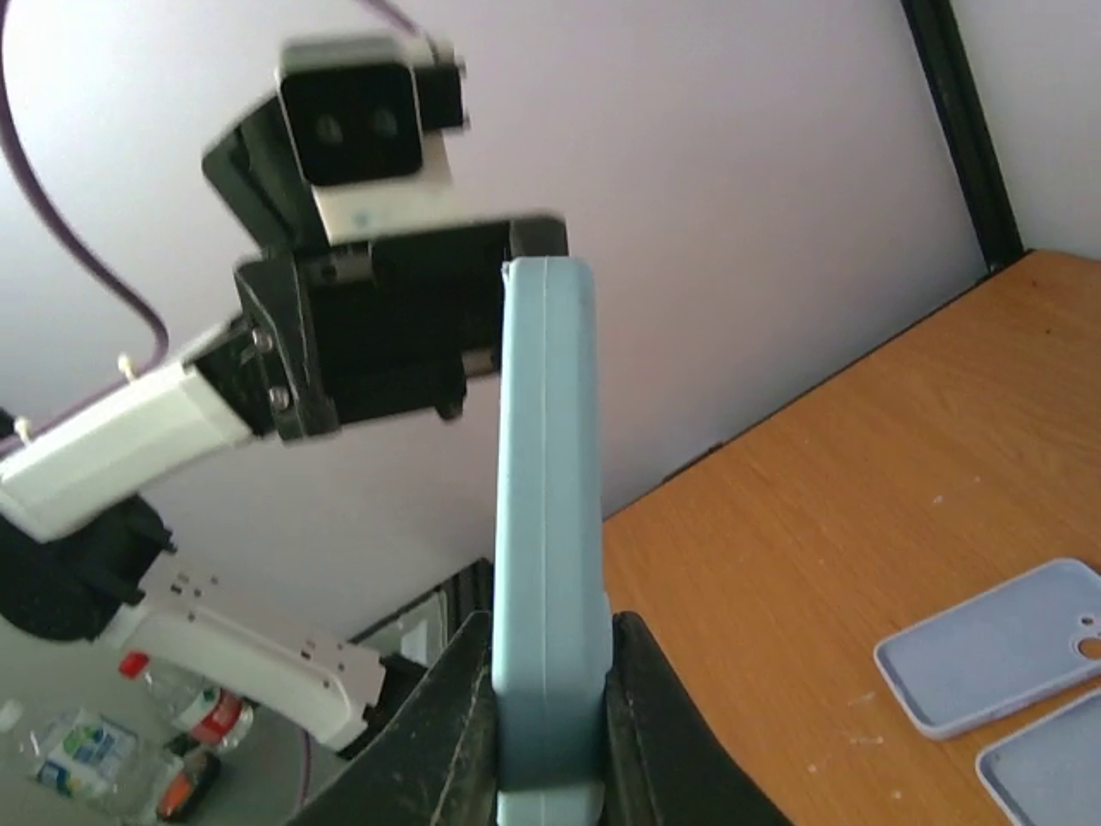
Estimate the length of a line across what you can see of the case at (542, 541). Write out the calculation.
Actual size ~ 1.3 cm
Opposite edges: (496, 541), (602, 541)
Size in the image = 602 - 496 = 106 px
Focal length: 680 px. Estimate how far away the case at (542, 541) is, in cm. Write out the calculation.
Depth = focal length * actual size / size in the image = 680 * 1.3 / 106 = 8.3 cm
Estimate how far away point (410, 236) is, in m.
0.240
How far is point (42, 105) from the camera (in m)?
0.586
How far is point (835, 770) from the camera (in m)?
0.447
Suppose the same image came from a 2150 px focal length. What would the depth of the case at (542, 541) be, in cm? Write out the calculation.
Depth = focal length * actual size / size in the image = 2150 * 1.3 / 106 = 26.4 cm
